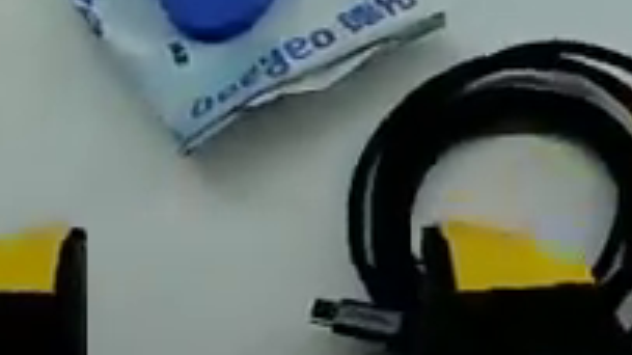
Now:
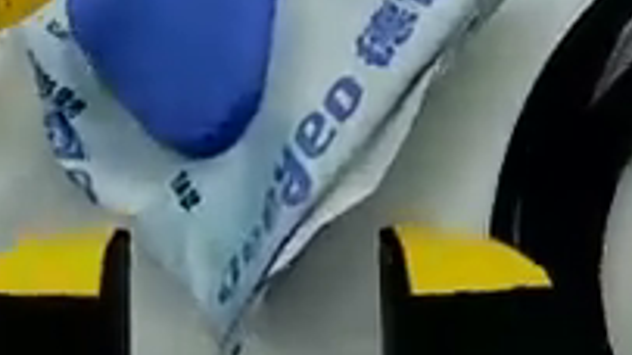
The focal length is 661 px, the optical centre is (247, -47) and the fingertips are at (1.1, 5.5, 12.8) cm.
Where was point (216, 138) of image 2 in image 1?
[211, 33]
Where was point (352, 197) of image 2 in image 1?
[308, 87]
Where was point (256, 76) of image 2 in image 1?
[261, 7]
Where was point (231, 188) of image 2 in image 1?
[213, 64]
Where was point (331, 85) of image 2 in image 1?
[316, 29]
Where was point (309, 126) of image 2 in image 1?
[295, 43]
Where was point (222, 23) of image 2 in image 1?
out of view
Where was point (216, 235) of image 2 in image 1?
[193, 86]
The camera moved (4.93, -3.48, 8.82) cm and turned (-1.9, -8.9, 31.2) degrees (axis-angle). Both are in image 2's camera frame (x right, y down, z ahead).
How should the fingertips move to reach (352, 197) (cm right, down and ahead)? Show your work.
In image 1: (308, 87)
Lens distortion: significant, but it mostly cancels in the depth
Corrected for the turn = (308, 87) rotated by (1.9, 8.9, -31.2) degrees = (466, -11)
Disparity in y = -11 - 197 = -208 px
Pixels from centre = -11 - (-47) = 36 px
Depth = (focal length · move down - pixels from centre · move ahead) / disparity = (661 · (-3.48) - 36 · 8.82) / (-208) = (-2300.28 - 317.52) / (-208) = -2617.8 / (-208) = 12.6 cm
Right of the camera ≈ 2.1 cm
Down from the camera ≈ 4.9 cm
From the fingertips = (right, down, depth) - fingertips = (2.1, 4.9, 12.6) - (1.1, 5.5, 12.8) = (1.0, -0.6, -0.2) cm
Between the fingers? yes
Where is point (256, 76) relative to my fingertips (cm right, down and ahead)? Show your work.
In image 1: (261, 7)
Lens distortion: small
Corrected for the turn = (261, 7) rotated by (1.9, 8.9, -31.2) degrees = (380, -56)
Disparity in y = -56 - 76 = -132 px
Pixels from centre = -56 - (-47) = -9 px
Depth = (focal length · move down - pixels from centre · move ahead) / disparity = (661 · (-3.48) - (-9) · 8.82) / (-132) = (-2300.28 - (-79.38)) / (-132) = -2220.9 / (-132) = 16.8 cm
Right of the camera = (x - centre x) · depth / focal length = (256 - 247) · 16.8 / 661 = 0.2 cm
Down from the camera = (y - centre y) · depth / focal length = (76 - (-47)) · 16.8 / 661 = 3.1 cm
From the fingertips = (right, down, depth) - fingertips = (0.2, 3.1, 16.8) - (1.1, 5.5, 12.8) = (-0.9, -2.4, 4.0) cm
Between the fingers? no
